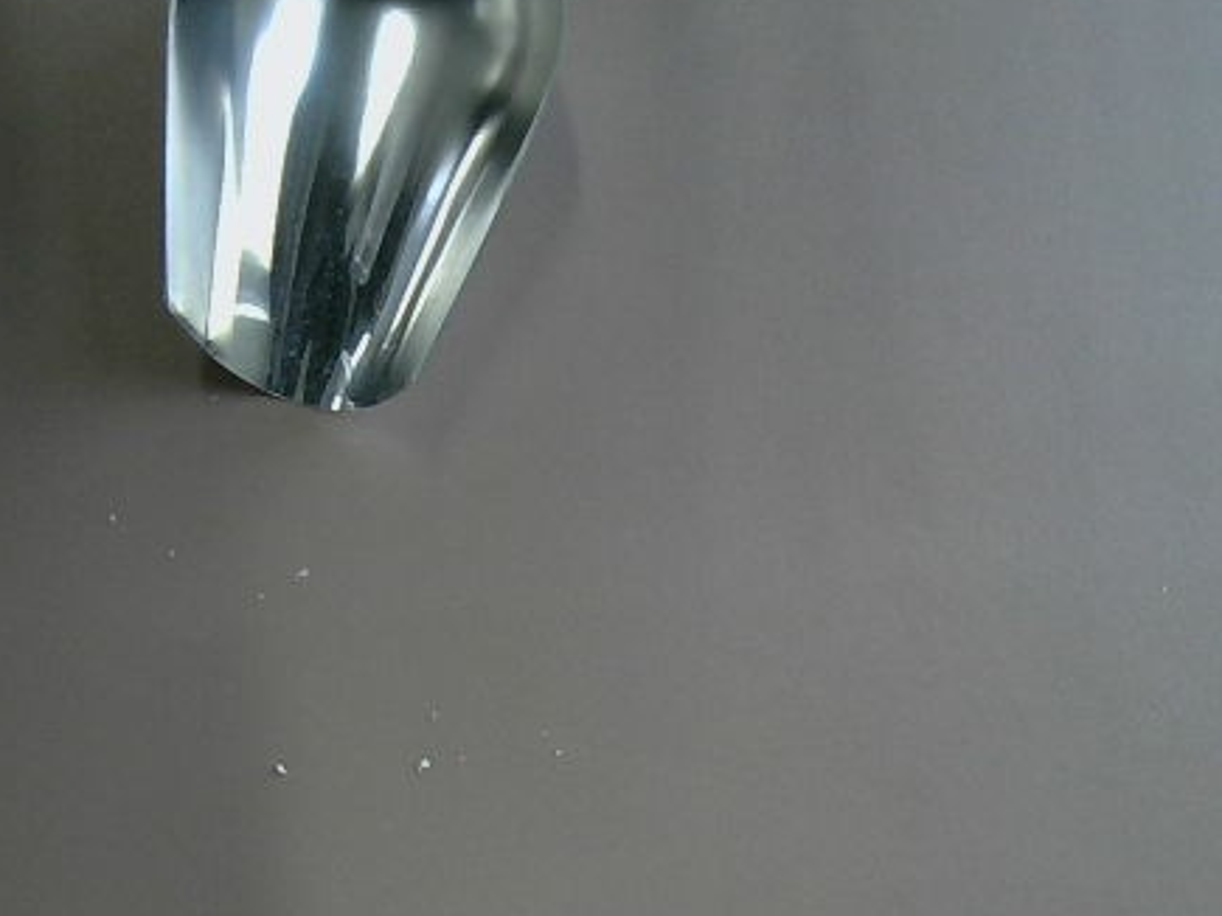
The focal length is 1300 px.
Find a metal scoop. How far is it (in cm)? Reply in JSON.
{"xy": [355, 99], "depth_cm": 34.1}
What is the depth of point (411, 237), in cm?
34.9
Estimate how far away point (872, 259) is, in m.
0.38
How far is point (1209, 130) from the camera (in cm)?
38.2
